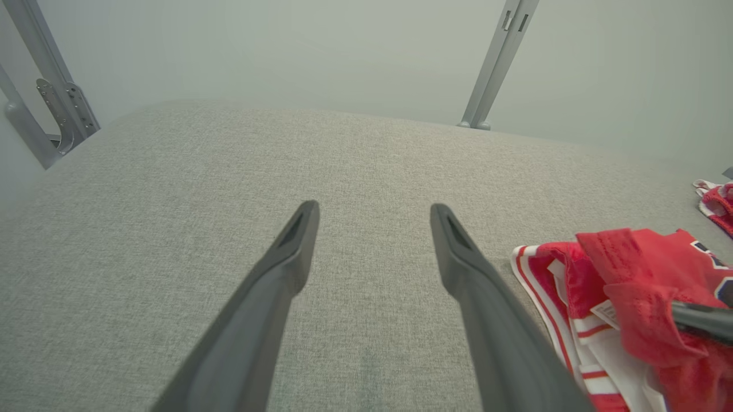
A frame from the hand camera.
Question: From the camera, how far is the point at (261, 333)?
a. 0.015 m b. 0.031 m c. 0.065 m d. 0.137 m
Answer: c. 0.065 m

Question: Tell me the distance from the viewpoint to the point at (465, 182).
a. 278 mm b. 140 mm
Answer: a. 278 mm

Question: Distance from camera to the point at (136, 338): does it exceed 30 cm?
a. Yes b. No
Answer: b. No

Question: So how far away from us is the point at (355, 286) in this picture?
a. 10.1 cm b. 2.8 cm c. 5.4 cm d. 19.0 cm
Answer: d. 19.0 cm

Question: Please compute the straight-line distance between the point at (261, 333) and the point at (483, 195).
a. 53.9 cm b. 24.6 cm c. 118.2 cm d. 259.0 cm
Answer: b. 24.6 cm

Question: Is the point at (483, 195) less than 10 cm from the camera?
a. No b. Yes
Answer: a. No

